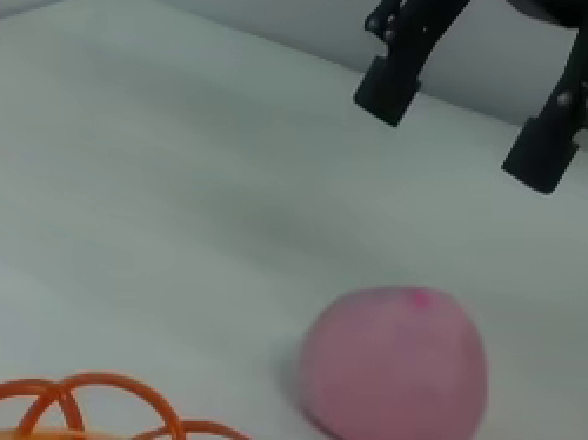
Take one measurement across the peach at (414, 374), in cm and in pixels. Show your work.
True size: about 6.5 cm
Edges: (292, 374), (488, 374)
Size in pixels = 488 - 292 = 196 px
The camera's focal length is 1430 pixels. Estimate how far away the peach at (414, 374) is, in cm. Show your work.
Distance from the camera = focal length * true size / size in pixels = 1430 * 6.5 / 196 = 47.4 cm
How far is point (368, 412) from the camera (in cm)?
46.7
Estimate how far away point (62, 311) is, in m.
0.519
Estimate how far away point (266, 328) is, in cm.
54.5
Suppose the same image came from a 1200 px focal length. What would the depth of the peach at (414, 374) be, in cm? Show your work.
Distance from the camera = focal length * true size / size in pixels = 1200 * 6.5 / 196 = 39.8 cm
